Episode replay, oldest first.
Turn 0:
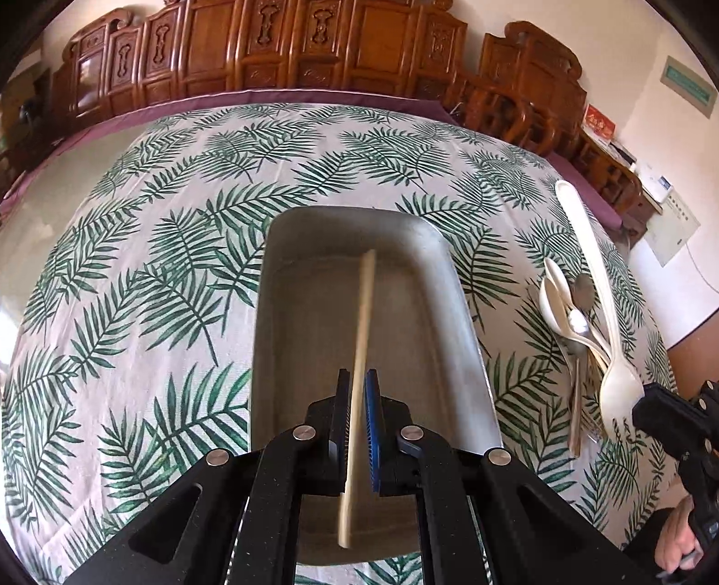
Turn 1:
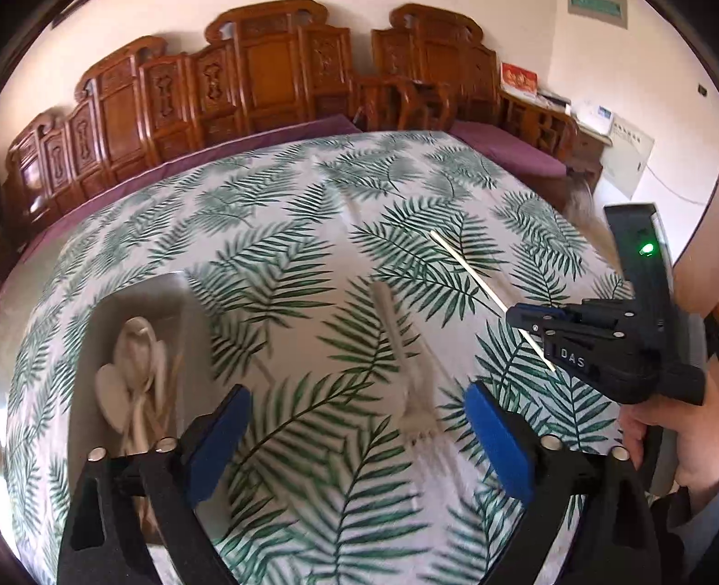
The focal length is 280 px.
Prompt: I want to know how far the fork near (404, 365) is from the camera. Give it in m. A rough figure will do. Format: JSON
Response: {"result_m": 0.21}

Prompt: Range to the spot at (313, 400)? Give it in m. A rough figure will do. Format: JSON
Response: {"result_m": 0.19}

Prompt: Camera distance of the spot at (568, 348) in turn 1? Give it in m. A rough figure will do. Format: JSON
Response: {"result_m": 0.13}

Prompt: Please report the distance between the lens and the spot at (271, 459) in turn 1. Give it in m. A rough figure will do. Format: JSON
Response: {"result_m": 0.16}

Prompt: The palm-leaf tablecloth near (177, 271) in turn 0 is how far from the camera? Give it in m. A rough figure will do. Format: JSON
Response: {"result_m": 0.20}

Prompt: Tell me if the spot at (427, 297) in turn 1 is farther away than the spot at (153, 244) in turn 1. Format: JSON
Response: {"result": false}

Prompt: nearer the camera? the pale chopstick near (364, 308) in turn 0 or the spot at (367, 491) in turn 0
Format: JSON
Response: {"result": "spot at (367, 491) in turn 0"}

